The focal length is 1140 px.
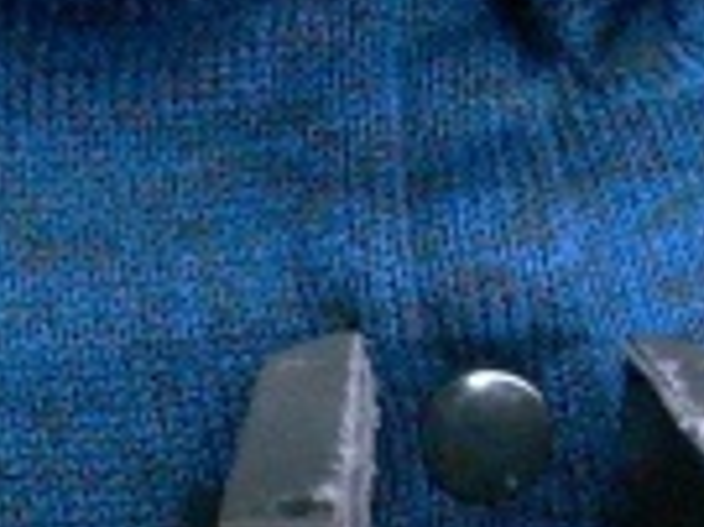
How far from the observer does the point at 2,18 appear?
0.374 ft

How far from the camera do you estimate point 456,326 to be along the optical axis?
0.114m

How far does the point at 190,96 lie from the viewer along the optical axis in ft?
0.386

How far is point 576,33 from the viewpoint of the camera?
121 millimetres

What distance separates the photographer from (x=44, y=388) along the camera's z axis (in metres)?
0.108

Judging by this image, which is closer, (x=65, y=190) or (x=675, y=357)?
(x=675, y=357)

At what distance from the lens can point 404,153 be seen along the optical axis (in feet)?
0.387

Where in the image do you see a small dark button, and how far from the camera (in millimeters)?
[487, 435], 101 millimeters

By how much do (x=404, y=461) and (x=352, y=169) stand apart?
0.031m

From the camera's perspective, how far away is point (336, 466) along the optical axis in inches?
3.02

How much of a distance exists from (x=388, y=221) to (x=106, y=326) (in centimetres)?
2.9

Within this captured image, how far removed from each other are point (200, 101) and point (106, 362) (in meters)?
0.028

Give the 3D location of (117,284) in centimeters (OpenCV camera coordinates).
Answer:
(-2.3, 0.2, 11.1)

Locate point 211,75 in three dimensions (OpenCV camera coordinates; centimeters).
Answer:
(-1.4, -1.9, 11.8)

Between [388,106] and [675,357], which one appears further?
[388,106]

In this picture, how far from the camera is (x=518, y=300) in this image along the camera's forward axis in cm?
11.3

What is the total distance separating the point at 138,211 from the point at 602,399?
49 mm
